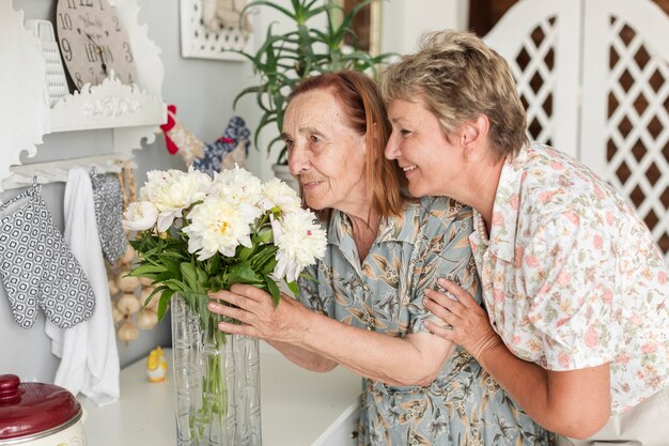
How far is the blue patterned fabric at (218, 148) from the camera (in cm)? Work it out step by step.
Endpoints: (196, 168), (244, 120)
Real size ≈ 18.7 cm
Size in pixels = √((244 − 196)² + (168 − 120)²) = 68 px
Focal length ≈ 810 px
Distance from the camera = focal length × real size ÷ size in pixels = 810 × 18.7 ÷ 68 = 222.8 cm
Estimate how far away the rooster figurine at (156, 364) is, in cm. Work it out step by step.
Endpoints: (158, 346), (158, 382)
Real size ≈ 8.4 cm
Size in pixels = 382 − 346 = 36 px
Distance from the camera = focal length × real size ÷ size in pixels = 810 × 8.4 ÷ 36 = 189.0 cm
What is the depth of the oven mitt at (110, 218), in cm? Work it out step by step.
Endpoints: (102, 173), (114, 264)
Real size ≈ 20.2 cm
Size in pixels = √((114 − 102)² + (264 − 173)²) = 92 px
Distance from the camera = focal length × real size ÷ size in pixels = 810 × 20.2 ÷ 92 = 177.8 cm
